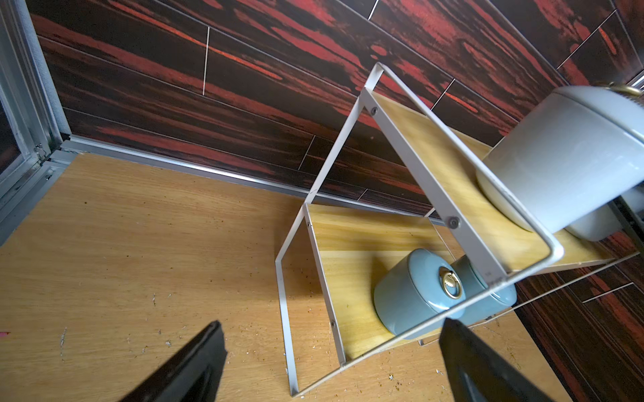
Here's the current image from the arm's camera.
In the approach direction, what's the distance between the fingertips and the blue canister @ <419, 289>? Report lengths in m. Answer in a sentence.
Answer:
The forward distance from the fingertips along the gripper's pointing direction to the blue canister @ <419, 289> is 0.103 m.
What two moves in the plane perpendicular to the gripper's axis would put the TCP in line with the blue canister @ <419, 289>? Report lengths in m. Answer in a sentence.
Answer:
Aligning the claw with the blue canister @ <419, 289> in the gripper frame takes 0.089 m to the right and 0.086 m down.
